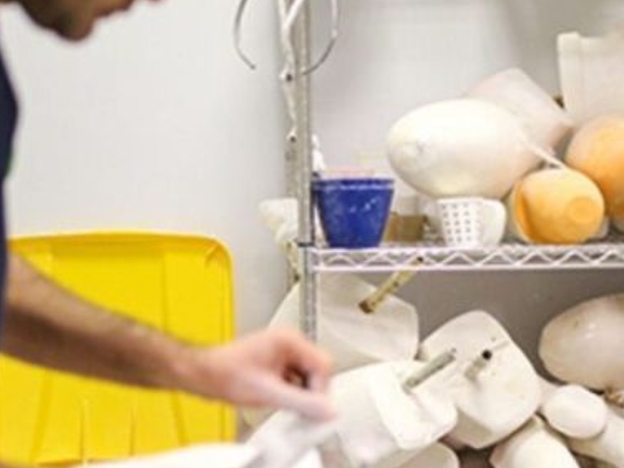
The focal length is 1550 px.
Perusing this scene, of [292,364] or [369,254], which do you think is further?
[369,254]

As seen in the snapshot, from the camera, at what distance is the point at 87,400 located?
2698 mm

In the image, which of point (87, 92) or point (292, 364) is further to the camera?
point (87, 92)

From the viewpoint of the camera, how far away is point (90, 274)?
2.76m

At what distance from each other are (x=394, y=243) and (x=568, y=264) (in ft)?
1.04

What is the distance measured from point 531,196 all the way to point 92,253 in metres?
0.82

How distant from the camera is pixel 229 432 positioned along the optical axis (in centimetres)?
269

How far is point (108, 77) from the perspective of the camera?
9.24ft

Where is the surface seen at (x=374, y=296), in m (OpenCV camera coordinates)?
(0.10, 0.10, 2.59)

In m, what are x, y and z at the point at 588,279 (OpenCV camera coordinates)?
(0.51, 0.08, 2.82)

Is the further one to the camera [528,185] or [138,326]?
[528,185]

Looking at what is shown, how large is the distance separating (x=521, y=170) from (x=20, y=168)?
3.04 feet

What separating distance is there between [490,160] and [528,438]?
0.47 meters

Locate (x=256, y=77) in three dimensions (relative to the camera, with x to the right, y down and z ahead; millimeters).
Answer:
(-100, -285, 2815)

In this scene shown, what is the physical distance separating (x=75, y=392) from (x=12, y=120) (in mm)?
1409

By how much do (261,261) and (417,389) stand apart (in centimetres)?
51

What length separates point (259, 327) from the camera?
2850mm

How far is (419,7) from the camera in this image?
9.11 ft

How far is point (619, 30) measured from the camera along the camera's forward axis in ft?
8.69

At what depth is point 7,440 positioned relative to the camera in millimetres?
2699

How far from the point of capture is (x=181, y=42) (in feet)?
9.21
